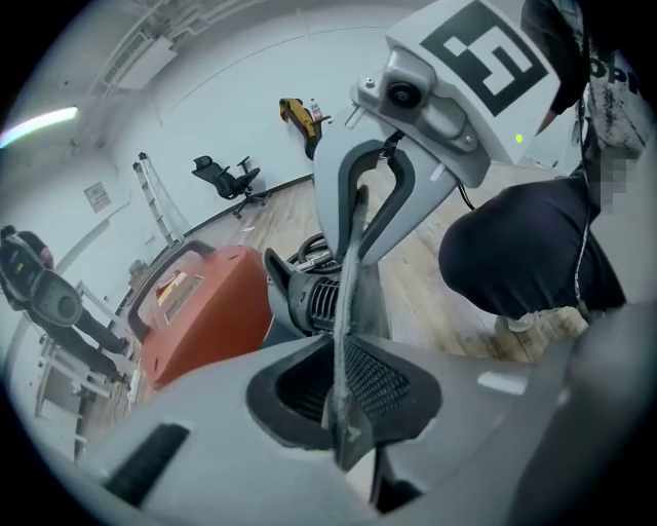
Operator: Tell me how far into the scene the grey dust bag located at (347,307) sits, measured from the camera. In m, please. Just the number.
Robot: 0.12
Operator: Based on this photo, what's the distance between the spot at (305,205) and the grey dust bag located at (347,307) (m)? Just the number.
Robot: 1.55
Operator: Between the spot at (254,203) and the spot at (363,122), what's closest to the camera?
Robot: spot at (363,122)
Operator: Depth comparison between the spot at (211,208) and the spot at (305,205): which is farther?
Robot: spot at (211,208)
